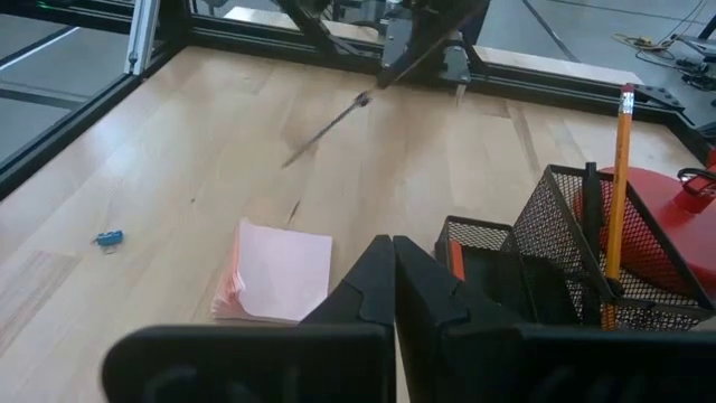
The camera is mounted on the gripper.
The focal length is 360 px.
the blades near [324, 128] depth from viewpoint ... 0.417 m.
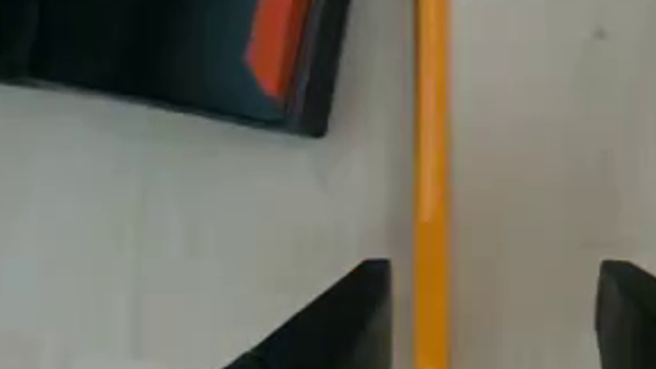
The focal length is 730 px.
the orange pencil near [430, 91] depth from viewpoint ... 0.162 m.
